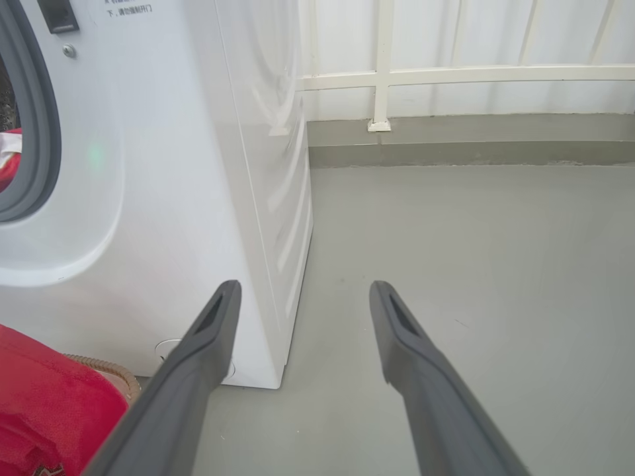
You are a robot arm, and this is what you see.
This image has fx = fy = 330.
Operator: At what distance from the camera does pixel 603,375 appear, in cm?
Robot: 45.5 centimeters
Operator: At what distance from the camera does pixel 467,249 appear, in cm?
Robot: 69.3 centimeters
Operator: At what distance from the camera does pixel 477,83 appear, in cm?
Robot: 110.0 centimeters
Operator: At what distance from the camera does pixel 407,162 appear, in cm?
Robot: 101.1 centimeters
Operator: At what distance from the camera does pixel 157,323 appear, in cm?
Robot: 36.1 centimeters
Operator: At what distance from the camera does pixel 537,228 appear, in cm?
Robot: 74.1 centimeters
